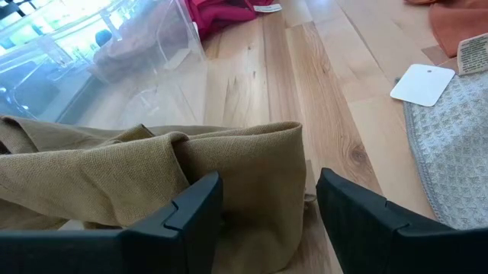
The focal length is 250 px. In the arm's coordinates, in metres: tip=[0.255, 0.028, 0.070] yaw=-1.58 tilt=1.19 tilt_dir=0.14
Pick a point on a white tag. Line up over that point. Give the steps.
White tag: pixel (422, 84)
Going straight down, the gripper lands at: (302, 251)
Offset right in the picture ≈ 0.128 m
Offset up in the picture ≈ 0.123 m
Picture right, in the arm's axes = (cos(yaw), sin(yaw)) = (cos(-1.58), sin(-1.58)) = (-0.009, -1.000)
Picture up, in the arm's axes = (-sin(yaw), cos(yaw)) = (1.000, -0.009)
Move = offset right * picture right + offset up * picture up = 0.128 * (-0.009, -1.000) + 0.123 * (1.000, -0.009) = (0.122, -0.129) m
Goal = tip + move = (0.255, 0.028) + (0.122, -0.129) = (0.377, -0.101) m
Distance to move = sqrt(0.122^2 + (-0.129)^2) = 0.178 m
Lined up already (within 0.02 m)? 0.178 >= 0.02, so no
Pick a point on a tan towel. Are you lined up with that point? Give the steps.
Tan towel: pixel (99, 176)
Going straight down, the gripper lands at: (302, 251)
Offset right in the picture ≈ -0.079 m
Offset up in the picture ≈ 0.007 m
Picture right, in the arm's axes = (cos(yaw), sin(yaw)) = (cos(-1.58), sin(-1.58)) = (-0.009, -1.000)
Picture up, in the arm's axes = (-sin(yaw), cos(yaw)) = (1.000, -0.009)
Move = offset right * picture right + offset up * picture up = -0.079 * (-0.009, -1.000) + 0.007 * (1.000, -0.009) = (0.008, 0.079) m
Goal = tip + move = (0.255, 0.028) + (0.008, 0.079) = (0.263, 0.107) m
Distance to move = sqrt(0.008^2 + 0.079^2) = 0.079 m
Lined up (within 0.02 m)? 0.079 >= 0.02, so no
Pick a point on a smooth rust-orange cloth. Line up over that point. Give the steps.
Smooth rust-orange cloth: pixel (458, 16)
Going straight down, the gripper lands at: (302, 251)
Offset right in the picture ≈ 0.196 m
Offset up in the picture ≈ 0.202 m
Picture right, in the arm's axes = (cos(yaw), sin(yaw)) = (cos(-1.58), sin(-1.58)) = (-0.009, -1.000)
Picture up, in the arm's axes = (-sin(yaw), cos(yaw)) = (1.000, -0.009)
Move = offset right * picture right + offset up * picture up = 0.196 * (-0.009, -1.000) + 0.202 * (1.000, -0.009) = (0.200, -0.198) m
Goal = tip + move = (0.255, 0.028) + (0.200, -0.198) = (0.455, -0.170) m
Distance to move = sqrt(0.200^2 + (-0.198)^2) = 0.281 m
Lined up already (within 0.02 m)? 0.281 >= 0.02, so no
